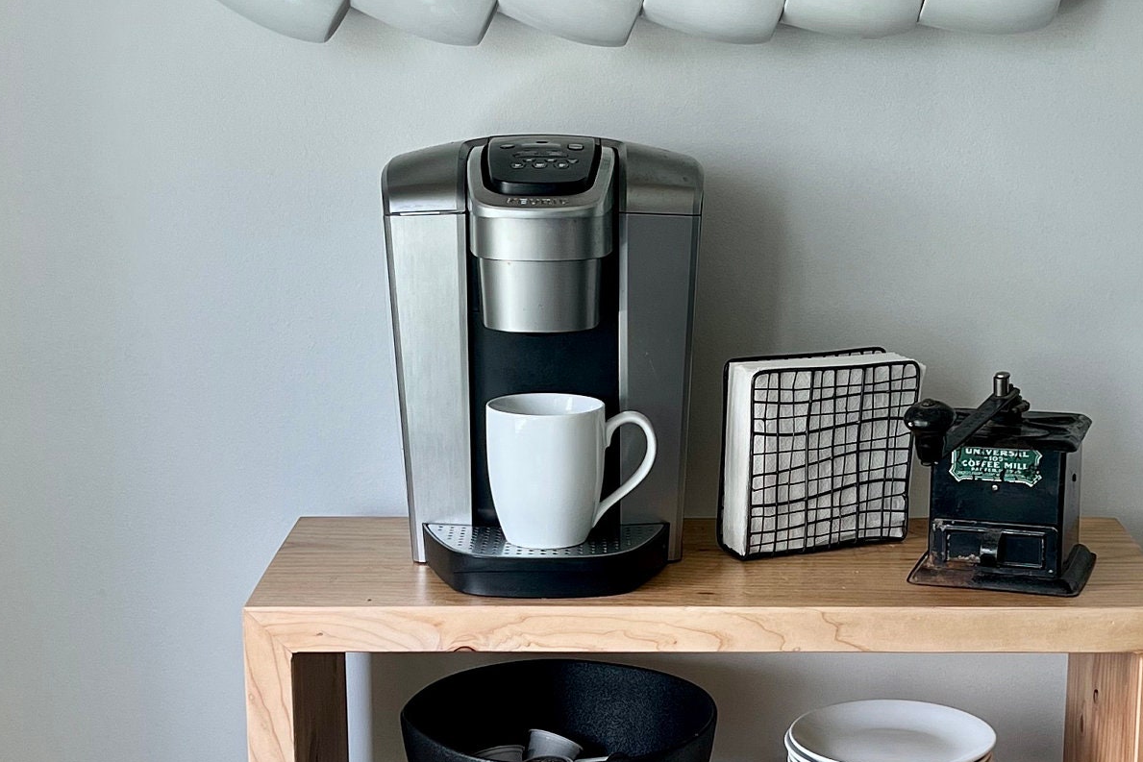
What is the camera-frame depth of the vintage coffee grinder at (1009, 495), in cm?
169.2
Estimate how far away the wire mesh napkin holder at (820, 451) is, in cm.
176.1
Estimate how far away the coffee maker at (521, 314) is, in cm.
171.9
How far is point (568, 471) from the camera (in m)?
1.673
